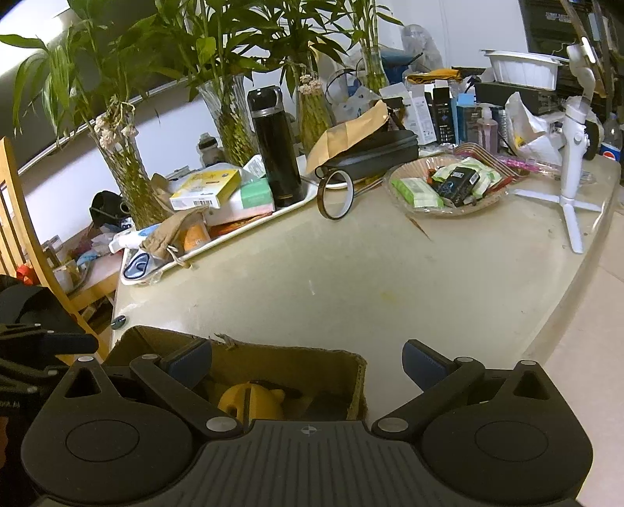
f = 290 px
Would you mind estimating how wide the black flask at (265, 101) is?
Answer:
6.5 centimeters
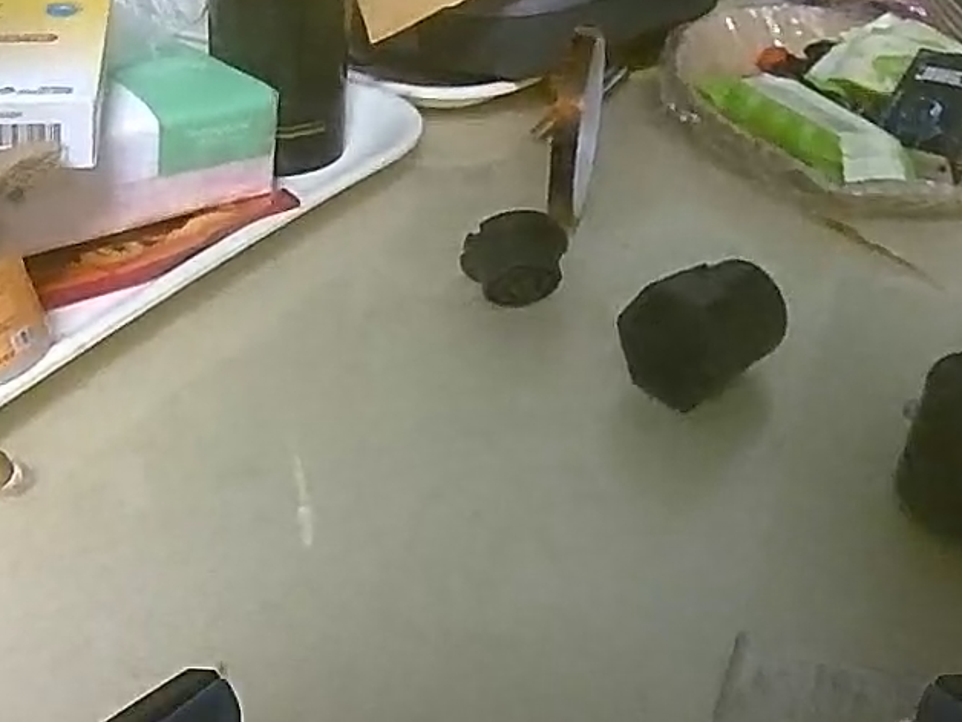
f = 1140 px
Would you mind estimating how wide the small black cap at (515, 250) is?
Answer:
3.8 centimeters
